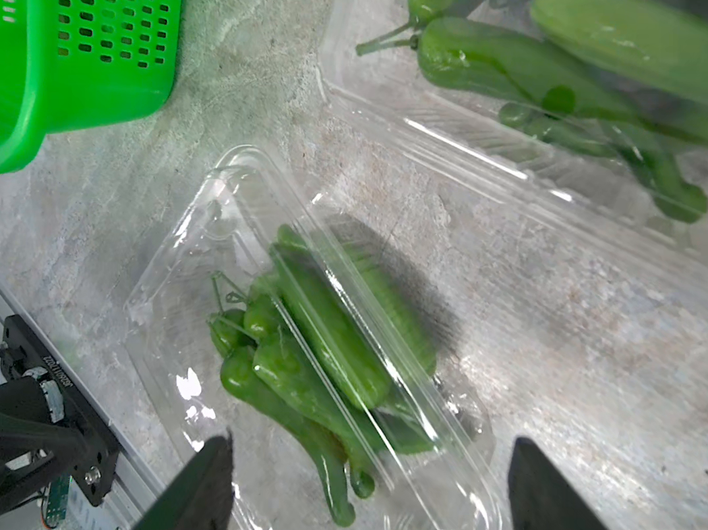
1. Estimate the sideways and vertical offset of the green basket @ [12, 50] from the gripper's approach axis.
Left 30.8 cm, up 3.3 cm
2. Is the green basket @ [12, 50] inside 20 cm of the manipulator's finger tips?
Nope
